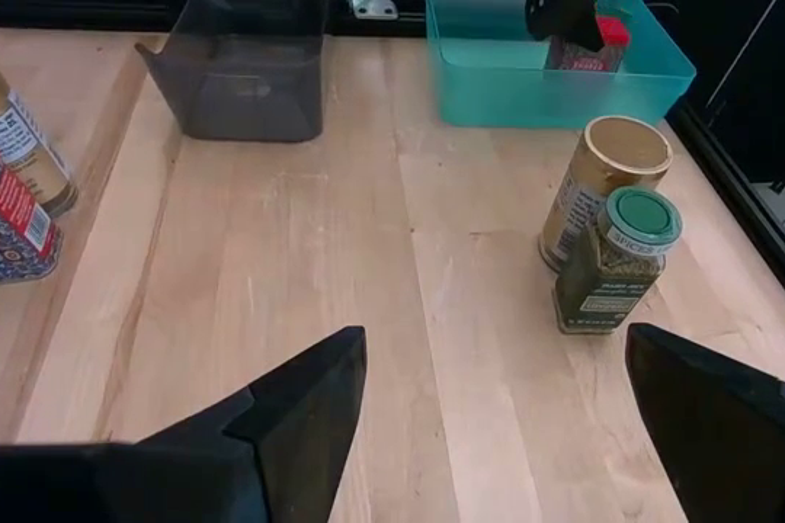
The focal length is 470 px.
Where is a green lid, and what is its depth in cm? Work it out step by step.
Location: (644, 231)
Opposite edges: (605, 204), (676, 239)
Size in pixels = √((676 - 605)² + (239 - 204)²) = 79 px
Actual size ≈ 4.3 cm
Depth = focal length × actual size / size in pixels = 470 × 4.3 / 79 = 25.6 cm
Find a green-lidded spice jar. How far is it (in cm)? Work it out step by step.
Location: (615, 266)
Opposite edges: (579, 238), (647, 290)
Size in pixels = √((647 - 579)² + (290 - 238)²) = 86 px
Actual size ≈ 5.1 cm
Depth = focal length × actual size / size in pixels = 470 × 5.1 / 86 = 27.9 cm
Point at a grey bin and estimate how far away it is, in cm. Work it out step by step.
Location: (234, 70)
Opposite edges: (149, 71), (320, 71)
Size in pixels = 320 - 149 = 171 px
Actual size ≈ 12.8 cm
Depth = focal length × actual size / size in pixels = 470 × 12.8 / 171 = 35.2 cm
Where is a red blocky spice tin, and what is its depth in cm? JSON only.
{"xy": [21, 234], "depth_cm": 29.1}
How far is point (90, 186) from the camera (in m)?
0.367
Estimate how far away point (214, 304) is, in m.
0.319
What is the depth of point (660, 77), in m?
0.441
